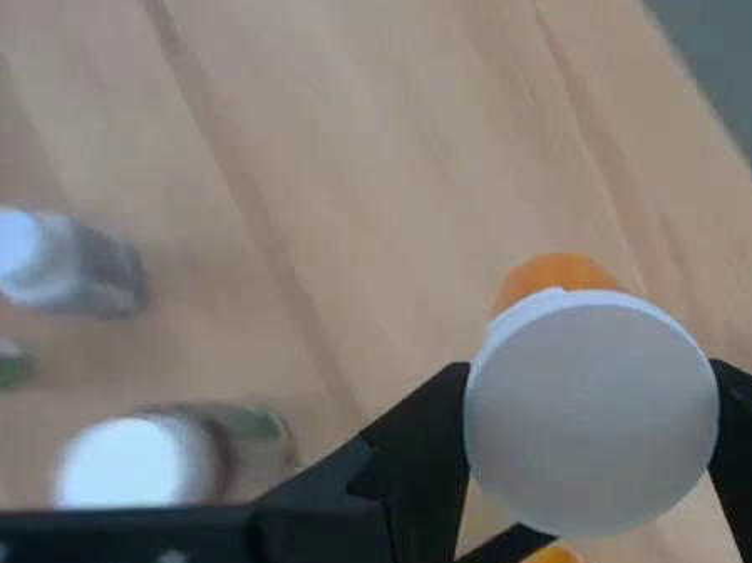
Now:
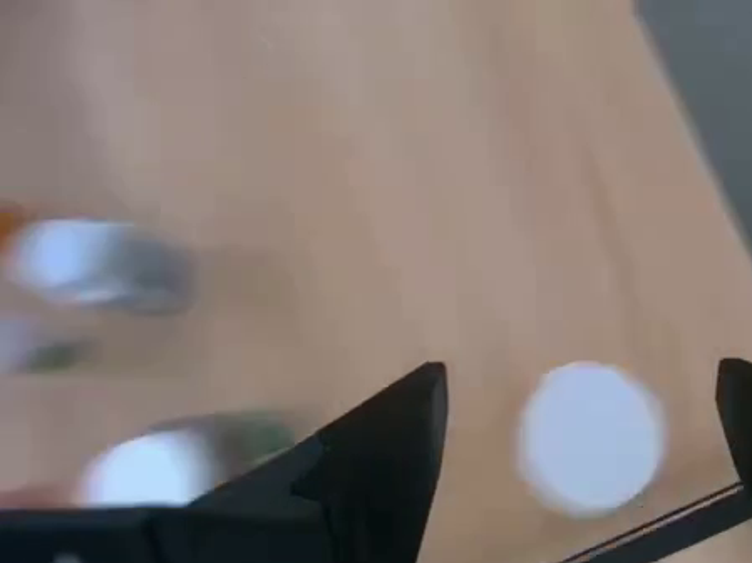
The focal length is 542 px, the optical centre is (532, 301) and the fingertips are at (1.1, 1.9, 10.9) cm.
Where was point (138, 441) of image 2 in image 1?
[113, 429]
